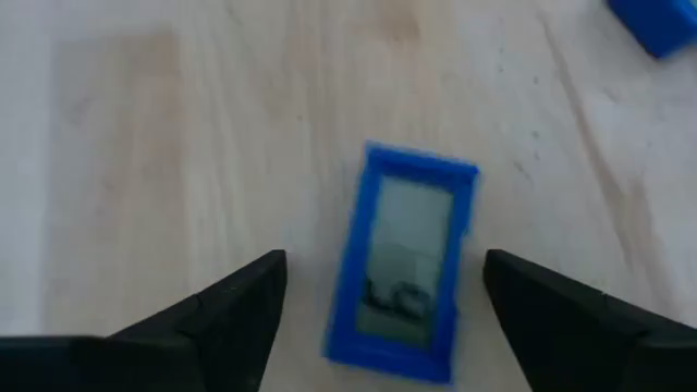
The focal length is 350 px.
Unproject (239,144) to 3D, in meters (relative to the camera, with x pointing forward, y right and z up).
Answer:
(0.108, -0.035, 0.017)

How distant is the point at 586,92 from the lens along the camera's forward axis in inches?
4.31

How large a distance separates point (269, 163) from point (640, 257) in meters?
0.109

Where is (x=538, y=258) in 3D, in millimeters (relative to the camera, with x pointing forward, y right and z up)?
(98, 52, -16)

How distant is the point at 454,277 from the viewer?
0.086 metres

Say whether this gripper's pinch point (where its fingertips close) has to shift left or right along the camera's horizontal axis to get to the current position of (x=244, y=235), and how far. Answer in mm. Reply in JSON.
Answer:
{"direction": "left", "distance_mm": 41}

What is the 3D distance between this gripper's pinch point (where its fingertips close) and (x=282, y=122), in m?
0.053

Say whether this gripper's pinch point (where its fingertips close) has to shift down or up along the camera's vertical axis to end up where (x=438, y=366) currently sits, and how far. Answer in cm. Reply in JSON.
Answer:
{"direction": "down", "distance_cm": 1.9}

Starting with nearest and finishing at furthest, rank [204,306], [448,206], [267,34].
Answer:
[204,306]
[448,206]
[267,34]

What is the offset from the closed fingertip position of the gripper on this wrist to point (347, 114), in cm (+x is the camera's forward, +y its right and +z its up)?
(0.0, -1.1, 4.5)

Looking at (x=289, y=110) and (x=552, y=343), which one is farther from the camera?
(x=289, y=110)

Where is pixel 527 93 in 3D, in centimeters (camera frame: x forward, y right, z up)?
(11.0, 5.5, 3.3)

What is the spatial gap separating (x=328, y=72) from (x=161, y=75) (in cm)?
5.5

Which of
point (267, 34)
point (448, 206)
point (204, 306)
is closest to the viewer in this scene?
point (204, 306)

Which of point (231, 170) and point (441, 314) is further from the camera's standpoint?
point (231, 170)

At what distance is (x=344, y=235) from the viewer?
0.334 ft

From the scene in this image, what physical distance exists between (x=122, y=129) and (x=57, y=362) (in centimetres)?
9.5

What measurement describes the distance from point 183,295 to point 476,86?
108mm

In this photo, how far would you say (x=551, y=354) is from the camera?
7.7 centimetres

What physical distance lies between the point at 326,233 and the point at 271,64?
0.059 metres

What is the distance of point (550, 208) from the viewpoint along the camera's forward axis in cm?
10.1

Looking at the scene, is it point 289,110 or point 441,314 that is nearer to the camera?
point 441,314

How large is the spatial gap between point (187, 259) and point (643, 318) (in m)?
0.107

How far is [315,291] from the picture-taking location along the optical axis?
9.8 cm

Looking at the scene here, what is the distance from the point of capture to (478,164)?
0.343 feet

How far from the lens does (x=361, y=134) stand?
108 millimetres

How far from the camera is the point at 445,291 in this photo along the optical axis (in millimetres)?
85
